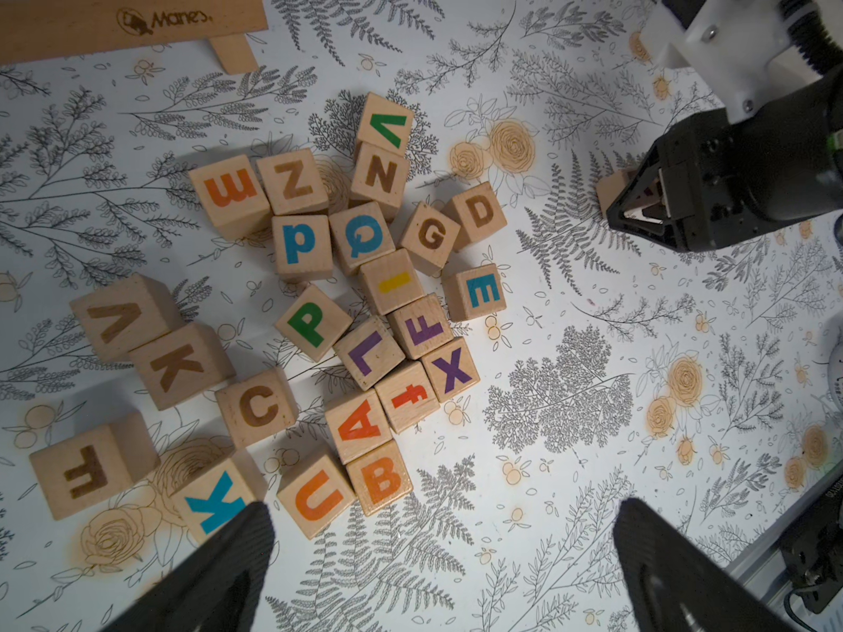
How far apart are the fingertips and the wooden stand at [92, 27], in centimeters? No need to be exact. 23
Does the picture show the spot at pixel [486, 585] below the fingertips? yes
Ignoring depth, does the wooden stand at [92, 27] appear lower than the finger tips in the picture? no
